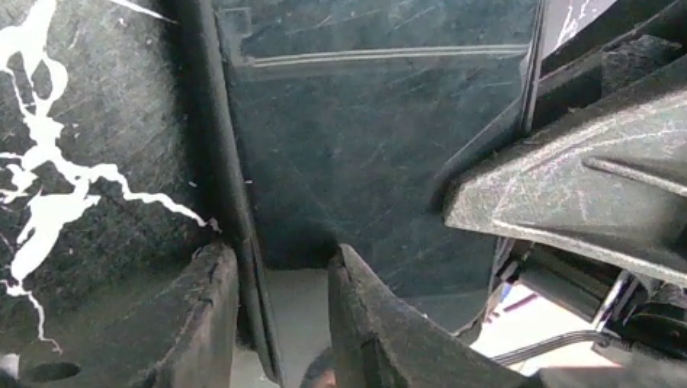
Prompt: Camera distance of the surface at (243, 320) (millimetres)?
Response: Roughly 171 mm.

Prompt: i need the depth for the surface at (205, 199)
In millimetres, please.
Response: About 134 mm from the camera.

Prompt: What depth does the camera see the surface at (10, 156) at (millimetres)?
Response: Maybe 90 mm.

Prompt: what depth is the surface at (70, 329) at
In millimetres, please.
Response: The camera is 119 mm from the surface at (70, 329).

